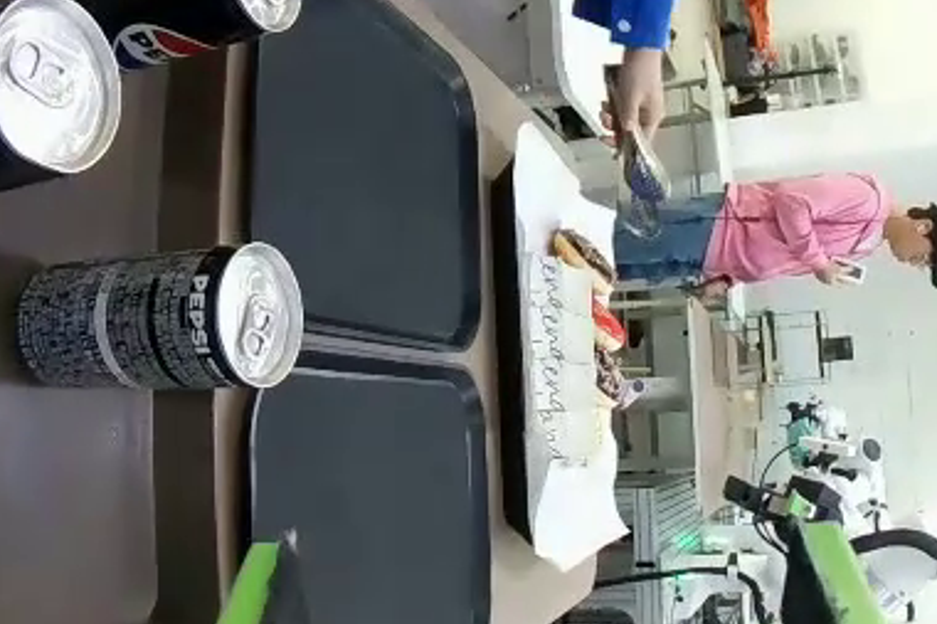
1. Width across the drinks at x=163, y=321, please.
1.9 in.
